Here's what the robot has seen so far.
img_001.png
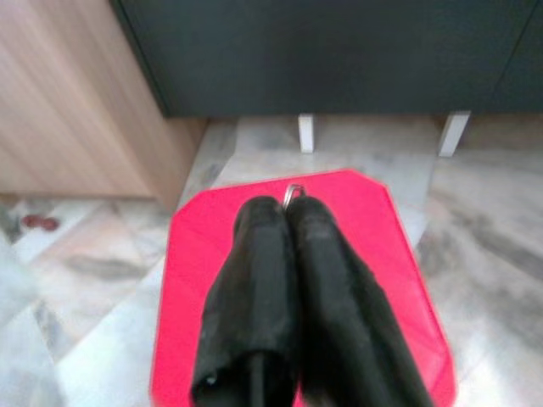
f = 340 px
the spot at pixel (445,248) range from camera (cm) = 82.4
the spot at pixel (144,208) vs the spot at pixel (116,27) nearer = spot at pixel (116,27)
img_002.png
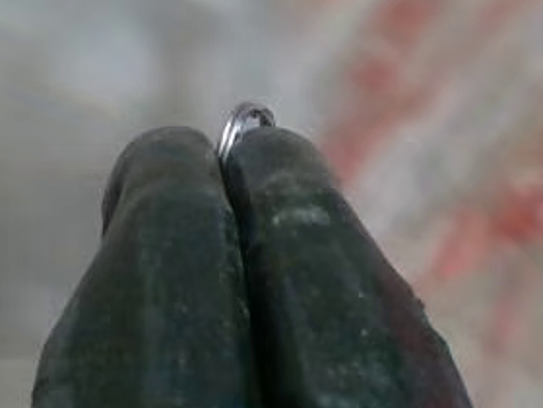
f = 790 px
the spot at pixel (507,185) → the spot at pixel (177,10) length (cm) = 17.6
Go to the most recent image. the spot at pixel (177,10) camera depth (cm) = 14.6
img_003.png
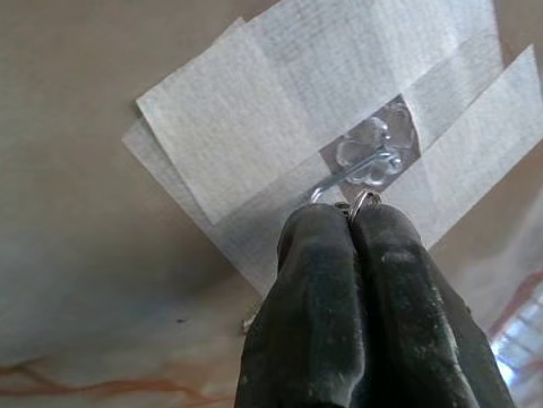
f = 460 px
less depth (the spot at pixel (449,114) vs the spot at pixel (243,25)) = spot at pixel (243,25)
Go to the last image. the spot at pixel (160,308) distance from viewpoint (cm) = 11.4
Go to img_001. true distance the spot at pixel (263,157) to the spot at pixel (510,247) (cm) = 69.7
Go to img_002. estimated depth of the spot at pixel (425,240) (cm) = 26.9
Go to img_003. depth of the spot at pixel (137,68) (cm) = 9.1
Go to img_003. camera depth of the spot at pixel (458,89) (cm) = 12.5
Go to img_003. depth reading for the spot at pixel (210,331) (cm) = 12.4
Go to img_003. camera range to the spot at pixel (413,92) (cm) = 12.0
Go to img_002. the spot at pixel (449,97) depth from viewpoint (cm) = 23.1
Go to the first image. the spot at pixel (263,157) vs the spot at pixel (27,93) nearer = spot at pixel (27,93)
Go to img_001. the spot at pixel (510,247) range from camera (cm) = 80.4
